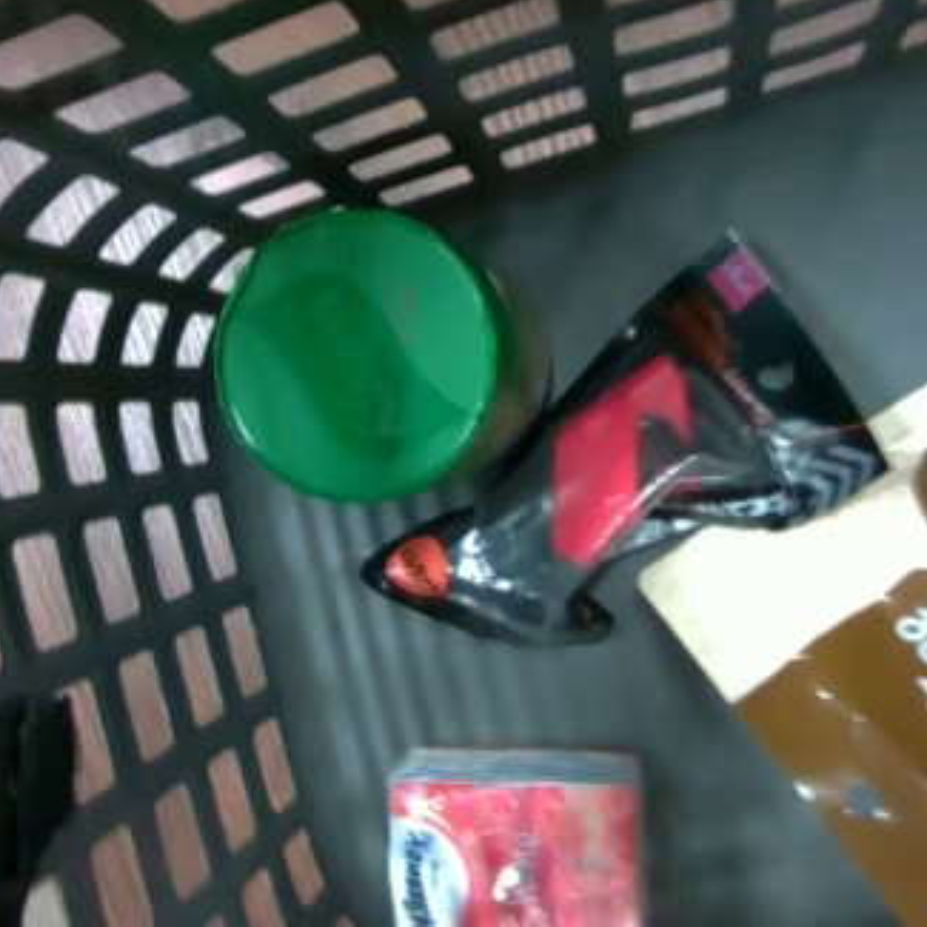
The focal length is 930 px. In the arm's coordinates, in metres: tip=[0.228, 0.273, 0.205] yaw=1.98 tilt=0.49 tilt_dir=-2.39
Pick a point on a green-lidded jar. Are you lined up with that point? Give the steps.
Green-lidded jar: at (383, 355)
Spot straight below the gripper: (619, 539)
Offset right in the image ≈ -0.050 m
Offset up in the image ≈ 0.047 m
Image right, in the arm's axes = (cos(yaw), sin(yaw)) = (cos(1.98), sin(1.98)) = (-0.398, 0.917)
Image up, in the arm's axes = (-sin(yaw), cos(yaw)) = (-0.917, -0.398)
Move = offset right × image right + offset up × image up = -0.050 × (-0.398, 0.917) + 0.047 × (-0.917, -0.398) = (-0.023, -0.065) m
Goal = tip + move = (0.228, 0.273) + (-0.023, -0.065) = (0.205, 0.208) m
Distance to move = √((-0.023)² + (-0.065)²) = 0.069 m
Lined up (within 0.02 m)? 0.069 ≥ 0.02, so no
